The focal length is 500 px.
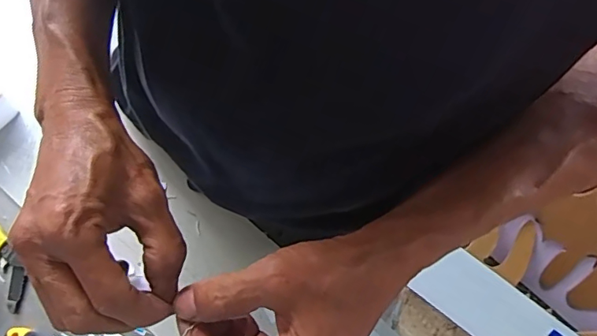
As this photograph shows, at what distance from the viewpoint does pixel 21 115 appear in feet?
1.599

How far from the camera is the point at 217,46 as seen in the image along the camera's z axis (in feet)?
0.902

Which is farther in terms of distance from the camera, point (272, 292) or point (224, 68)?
point (224, 68)

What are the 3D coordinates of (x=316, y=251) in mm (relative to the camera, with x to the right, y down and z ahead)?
(8, 44, 262)

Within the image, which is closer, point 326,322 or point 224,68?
point 326,322

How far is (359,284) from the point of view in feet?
0.850

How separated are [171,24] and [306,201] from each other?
0.143m

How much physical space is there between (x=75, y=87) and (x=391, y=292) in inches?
8.30

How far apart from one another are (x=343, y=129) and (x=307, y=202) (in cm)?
6.8

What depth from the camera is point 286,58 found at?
0.910 feet

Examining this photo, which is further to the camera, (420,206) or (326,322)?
(420,206)

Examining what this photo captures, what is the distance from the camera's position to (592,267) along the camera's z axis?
1136 millimetres

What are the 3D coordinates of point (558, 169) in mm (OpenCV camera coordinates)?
(144, 2, 298)

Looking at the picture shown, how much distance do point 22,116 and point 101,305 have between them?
33.5cm

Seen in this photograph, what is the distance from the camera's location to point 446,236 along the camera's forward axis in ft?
0.911

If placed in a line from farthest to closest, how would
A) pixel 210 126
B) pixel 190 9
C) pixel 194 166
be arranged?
pixel 194 166 → pixel 210 126 → pixel 190 9

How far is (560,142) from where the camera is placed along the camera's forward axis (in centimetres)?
30.5

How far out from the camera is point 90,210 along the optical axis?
23.5 cm

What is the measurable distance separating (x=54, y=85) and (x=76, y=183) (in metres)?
0.075

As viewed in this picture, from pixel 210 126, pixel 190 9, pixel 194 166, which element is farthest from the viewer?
pixel 194 166

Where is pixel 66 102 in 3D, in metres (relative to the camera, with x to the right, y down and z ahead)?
(-0.132, -0.037, 0.275)

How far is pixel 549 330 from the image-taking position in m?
1.252

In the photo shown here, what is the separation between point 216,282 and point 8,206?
31.7 centimetres
